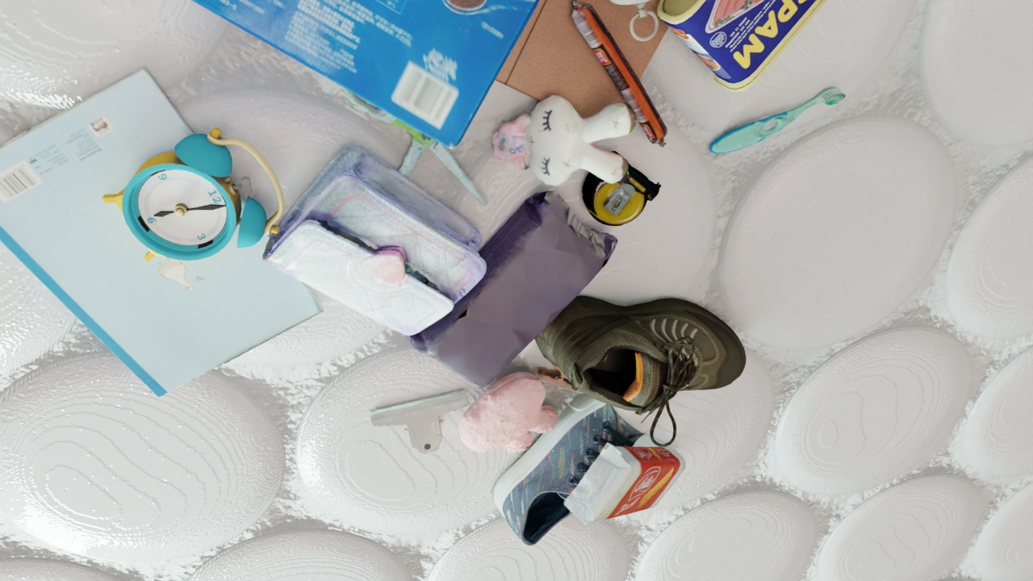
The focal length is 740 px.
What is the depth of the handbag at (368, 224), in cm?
64.3
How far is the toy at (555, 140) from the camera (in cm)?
63.5
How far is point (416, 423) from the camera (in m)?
0.750
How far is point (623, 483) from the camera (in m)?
0.773
